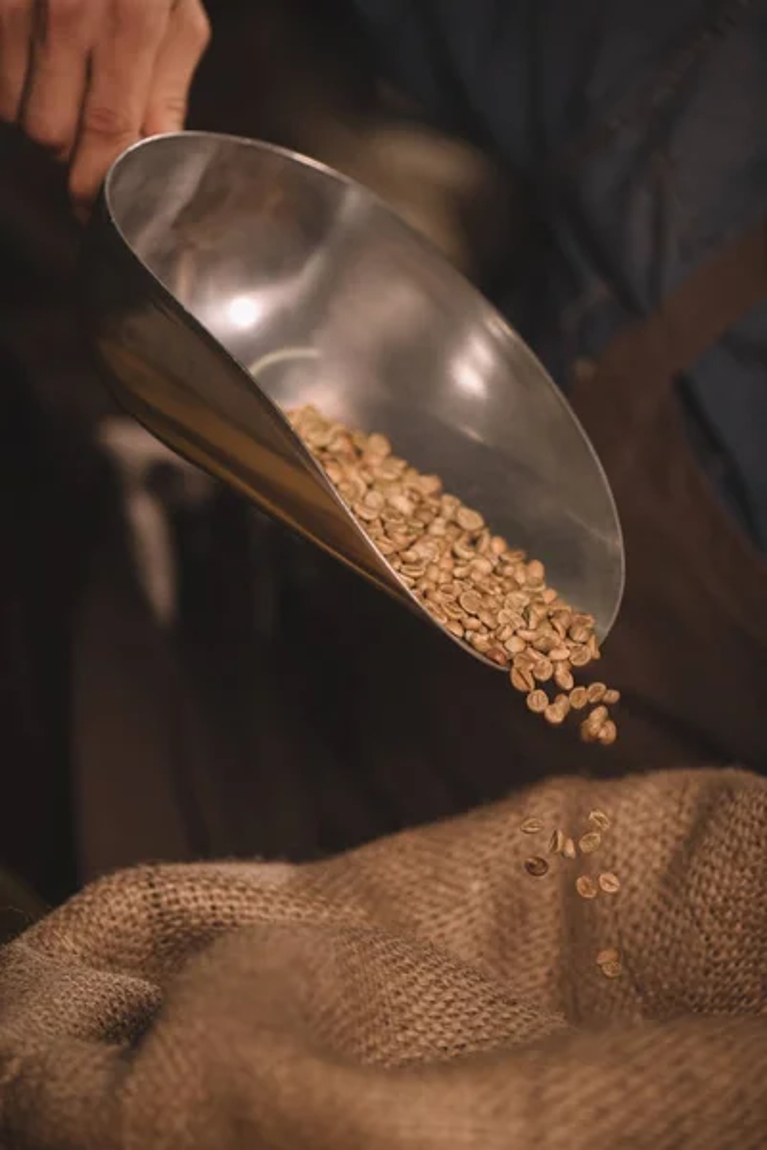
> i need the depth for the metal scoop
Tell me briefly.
The metal scoop has a depth from the camera of 678 mm.
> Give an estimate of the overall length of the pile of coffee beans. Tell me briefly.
The estimated length of the pile of coffee beans is 148 mm.
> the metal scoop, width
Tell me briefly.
The span of the metal scoop from edge to edge is 106 mm.
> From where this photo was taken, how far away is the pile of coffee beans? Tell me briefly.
From the lens, the pile of coffee beans is about 622 mm away.
